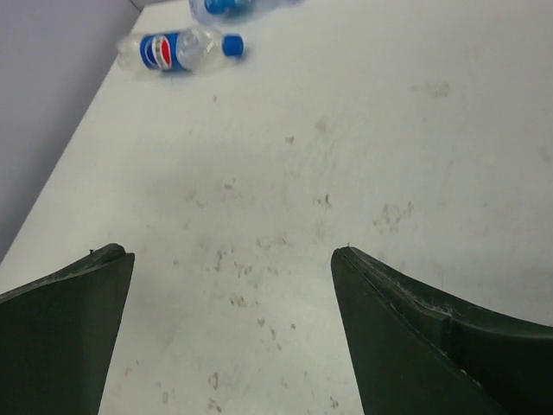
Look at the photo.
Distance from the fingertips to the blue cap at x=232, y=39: 44.8 cm.
